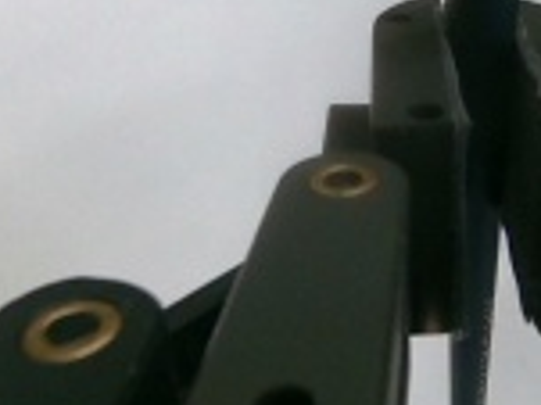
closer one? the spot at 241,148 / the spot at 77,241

spot at 77,241

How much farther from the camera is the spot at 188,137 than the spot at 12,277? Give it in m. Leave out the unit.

0.04

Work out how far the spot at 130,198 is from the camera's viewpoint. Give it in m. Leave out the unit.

0.24

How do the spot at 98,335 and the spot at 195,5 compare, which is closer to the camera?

spot at 98,335

